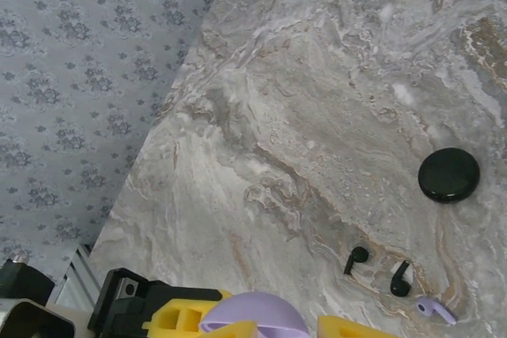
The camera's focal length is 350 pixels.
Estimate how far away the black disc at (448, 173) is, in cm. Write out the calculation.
Real span: about 4.7 cm
Opposite edges: (448, 148), (448, 202)
Apparent span = 202 - 148 = 54 px
Distance = focal length * real span / apparent span = 350 * 4.7 / 54 = 30.5 cm
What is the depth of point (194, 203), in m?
0.508
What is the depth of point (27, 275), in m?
0.137
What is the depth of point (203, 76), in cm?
57.8
